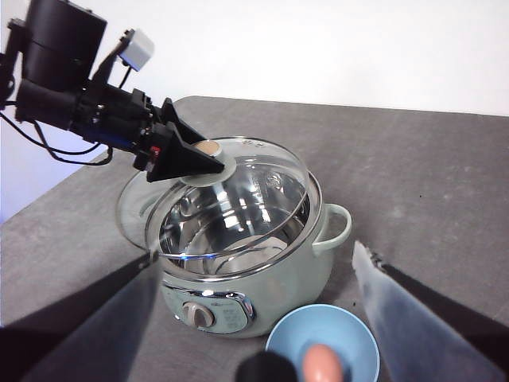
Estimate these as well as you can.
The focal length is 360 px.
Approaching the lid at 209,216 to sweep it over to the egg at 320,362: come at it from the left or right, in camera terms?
left

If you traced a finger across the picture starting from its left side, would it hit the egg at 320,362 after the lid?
yes

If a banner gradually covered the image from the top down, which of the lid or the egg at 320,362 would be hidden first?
the lid

